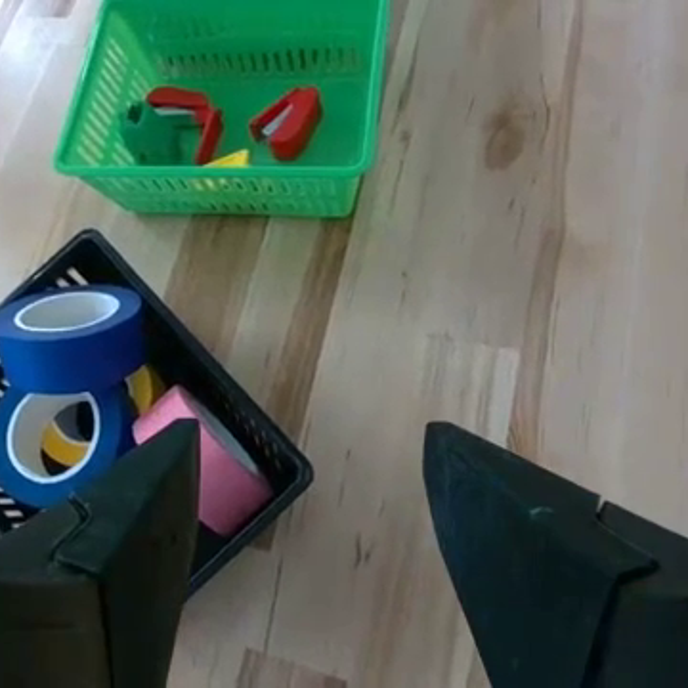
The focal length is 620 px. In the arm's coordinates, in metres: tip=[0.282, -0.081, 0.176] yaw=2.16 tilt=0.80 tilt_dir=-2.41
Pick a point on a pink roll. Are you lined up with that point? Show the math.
Pink roll: pixel (234, 488)
Where the gripper would land if lowered vertically: (340, 563)
Error right in the picture ~ -0.037 m
Error up in the picture ~ 0.022 m
Picture right, in the arm's axes = (cos(yaw), sin(yaw)) = (cos(2.16), sin(2.16)) = (-0.556, 0.831)
Picture up, in the arm's axes = (-sin(yaw), cos(yaw)) = (-0.831, -0.556)
Move = error right * picture right + error up * picture up = -0.037 * (-0.556, 0.831) + 0.022 * (-0.831, -0.556) = (0.002, -0.043) m
New position = tip + move = (0.282, -0.081) + (0.002, -0.043) = (0.284, -0.124) m
Length of the move = sqrt(0.002**2 + (-0.043)**2) = 0.043 m
Lined up (within 0.02 m)? 0.043 >= 0.02, so no
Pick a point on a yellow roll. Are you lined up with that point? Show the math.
Yellow roll: pixel (64, 448)
Where the gripper would land if lowered vertically: (340, 563)
Error right in the picture ~ -0.119 m
Error up in the picture ~ 0.048 m
Picture right, in the arm's axes = (cos(yaw), sin(yaw)) = (cos(2.16), sin(2.16)) = (-0.556, 0.831)
Picture up, in the arm's axes = (-sin(yaw), cos(yaw)) = (-0.831, -0.556)
Move = error right * picture right + error up * picture up = -0.119 * (-0.556, 0.831) + 0.048 * (-0.831, -0.556) = (0.026, -0.126) m
New position = tip + move = (0.282, -0.081) + (0.026, -0.126) = (0.308, -0.207) m
Length of the move = sqrt(0.026**2 + (-0.126)**2) = 0.129 m
Lined up (within 0.02 m)? 0.129 >= 0.02, so no
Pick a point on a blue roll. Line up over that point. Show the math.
Blue roll: pixel (67, 331)
Where the gripper would land if lowered vertically: (340, 563)
Error right in the picture ~ -0.103 m
Error up in the picture ~ 0.084 m
Picture right, in the arm's axes = (cos(yaw), sin(yaw)) = (cos(2.16), sin(2.16)) = (-0.556, 0.831)
Picture up, in the arm's axes = (-sin(yaw), cos(yaw)) = (-0.831, -0.556)
Move = error right * picture right + error up * picture up = -0.103 * (-0.556, 0.831) + 0.084 * (-0.831, -0.556) = (-0.013, -0.132) m
New position = tip + move = (0.282, -0.081) + (-0.013, -0.132) = (0.269, -0.213) m
Length of the move = sqrt((-0.013)**2 + (-0.132)**2) = 0.133 m
Lined up before the move (within 0.02 m)? 0.133 >= 0.02, so no
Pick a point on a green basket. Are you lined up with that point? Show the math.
Green basket: pixel (237, 48)
Where the gripper would land if lowered vertically: (340, 563)
Error right in the picture ~ -0.039 m
Error up in the picture ~ 0.275 m
Picture right, in the arm's axes = (cos(yaw), sin(yaw)) = (cos(2.16), sin(2.16)) = (-0.556, 0.831)
Picture up, in the arm's axes = (-sin(yaw), cos(yaw)) = (-0.831, -0.556)
Move = error right * picture right + error up * picture up = -0.039 * (-0.556, 0.831) + 0.275 * (-0.831, -0.556) = (-0.207, -0.185) m
New position = tip + move = (0.282, -0.081) + (-0.207, -0.185) = (0.075, -0.266) m
Length of the move = sqrt((-0.207)**2 + (-0.185)**2) = 0.278 m
Lined up (within 0.02 m)? 0.278 >= 0.02, so no
